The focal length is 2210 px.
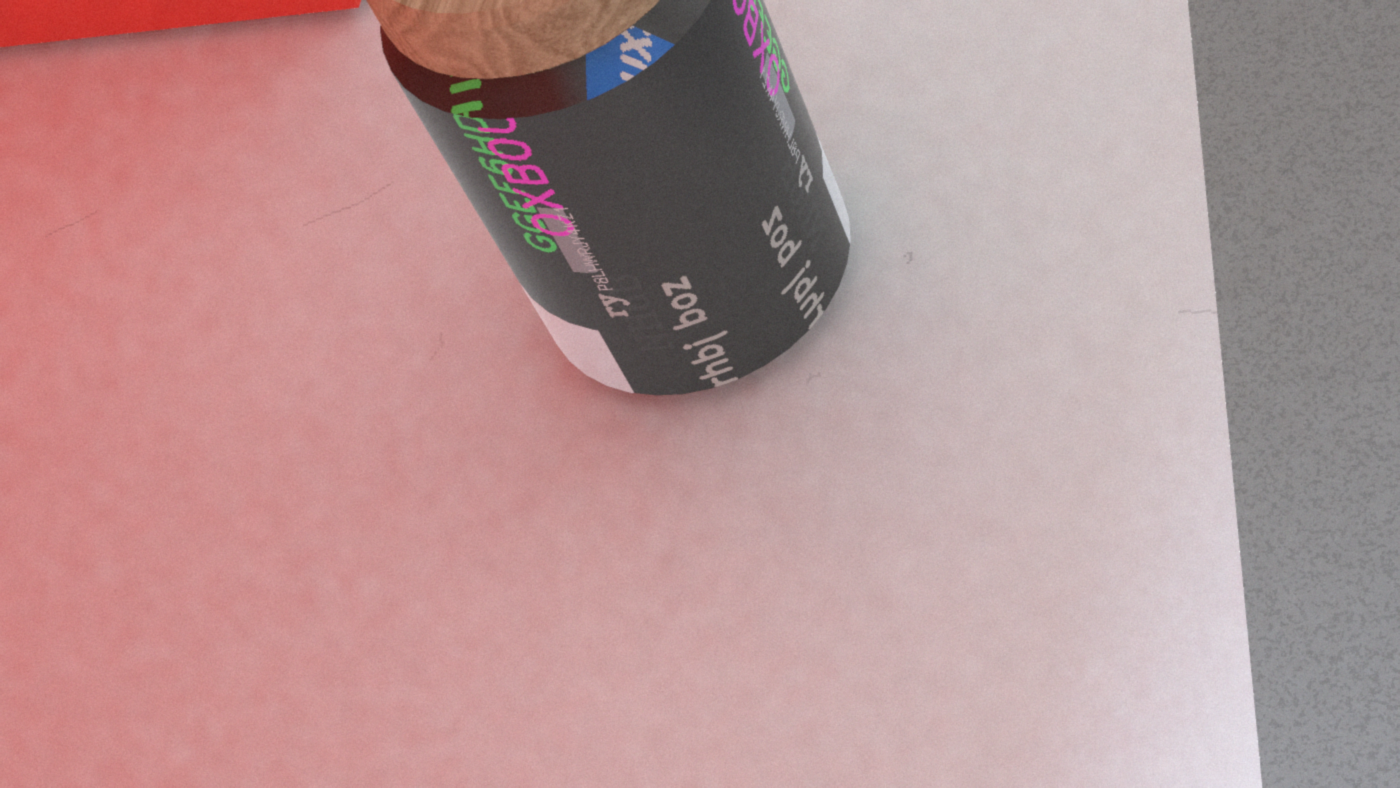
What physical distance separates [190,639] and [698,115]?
15.0 cm

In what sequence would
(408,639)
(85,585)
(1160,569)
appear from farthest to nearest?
(85,585)
(408,639)
(1160,569)

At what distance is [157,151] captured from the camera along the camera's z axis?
20.31 inches

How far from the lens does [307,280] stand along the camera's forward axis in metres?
0.48

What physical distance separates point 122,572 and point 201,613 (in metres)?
0.02

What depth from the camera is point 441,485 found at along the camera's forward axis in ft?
1.42

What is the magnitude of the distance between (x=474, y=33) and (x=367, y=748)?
0.14 m

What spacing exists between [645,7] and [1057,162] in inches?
4.45

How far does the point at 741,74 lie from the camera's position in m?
0.37

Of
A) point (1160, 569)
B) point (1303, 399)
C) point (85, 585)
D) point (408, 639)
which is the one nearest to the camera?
point (1160, 569)

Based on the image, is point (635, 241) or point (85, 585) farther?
point (85, 585)

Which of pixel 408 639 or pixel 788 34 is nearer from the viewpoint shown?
pixel 408 639

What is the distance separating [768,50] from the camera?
1.257 ft

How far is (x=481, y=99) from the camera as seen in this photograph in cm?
36.0

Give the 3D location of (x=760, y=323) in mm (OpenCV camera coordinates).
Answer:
(11, -13, 409)

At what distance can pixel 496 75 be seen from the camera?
1.160 feet

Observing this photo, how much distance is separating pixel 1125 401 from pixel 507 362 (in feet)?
0.41

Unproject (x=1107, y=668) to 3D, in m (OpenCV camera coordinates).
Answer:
(0.068, 0.046, 0.366)

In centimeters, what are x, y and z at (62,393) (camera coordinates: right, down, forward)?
(-13.8, 0.0, 47.9)

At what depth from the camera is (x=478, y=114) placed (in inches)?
14.19

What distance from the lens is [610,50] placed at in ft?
1.16

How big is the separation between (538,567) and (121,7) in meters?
0.20

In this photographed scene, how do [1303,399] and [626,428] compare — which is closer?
[626,428]
